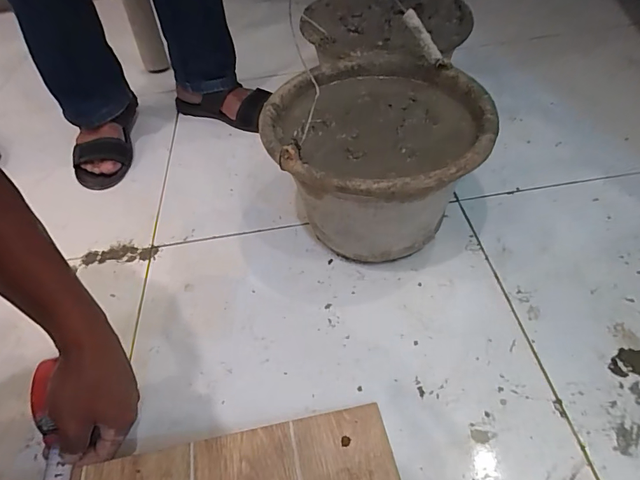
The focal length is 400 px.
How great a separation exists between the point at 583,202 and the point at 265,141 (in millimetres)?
499

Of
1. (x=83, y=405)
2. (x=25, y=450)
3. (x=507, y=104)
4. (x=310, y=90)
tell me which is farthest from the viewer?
(x=507, y=104)

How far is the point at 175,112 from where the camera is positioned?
88.4cm

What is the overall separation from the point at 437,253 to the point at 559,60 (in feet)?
2.19

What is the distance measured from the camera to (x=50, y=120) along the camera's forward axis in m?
0.90

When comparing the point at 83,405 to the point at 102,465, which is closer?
the point at 83,405

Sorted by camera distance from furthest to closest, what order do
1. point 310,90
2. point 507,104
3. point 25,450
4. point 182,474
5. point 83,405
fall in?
point 507,104, point 310,90, point 25,450, point 182,474, point 83,405

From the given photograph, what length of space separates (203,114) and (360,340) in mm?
619

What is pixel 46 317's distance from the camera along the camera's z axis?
1.157 feet

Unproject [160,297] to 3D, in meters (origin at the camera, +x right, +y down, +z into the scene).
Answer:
(-0.228, 0.082, 0.570)

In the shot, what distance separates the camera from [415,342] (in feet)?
1.62

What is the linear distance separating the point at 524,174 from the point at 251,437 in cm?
57.9

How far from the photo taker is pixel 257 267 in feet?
1.92

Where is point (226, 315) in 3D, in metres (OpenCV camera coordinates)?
(-0.127, 0.103, 0.542)

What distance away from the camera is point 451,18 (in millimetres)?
639

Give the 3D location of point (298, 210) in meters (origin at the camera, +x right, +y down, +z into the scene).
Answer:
(-0.035, -0.048, 0.651)

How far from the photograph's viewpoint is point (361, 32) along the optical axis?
65.6 centimetres

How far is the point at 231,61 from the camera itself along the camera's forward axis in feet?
2.87

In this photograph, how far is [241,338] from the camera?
0.52 metres

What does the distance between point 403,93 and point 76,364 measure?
0.50 metres

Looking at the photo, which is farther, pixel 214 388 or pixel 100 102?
pixel 100 102

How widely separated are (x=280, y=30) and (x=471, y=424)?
0.99m

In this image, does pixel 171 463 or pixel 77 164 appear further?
pixel 77 164
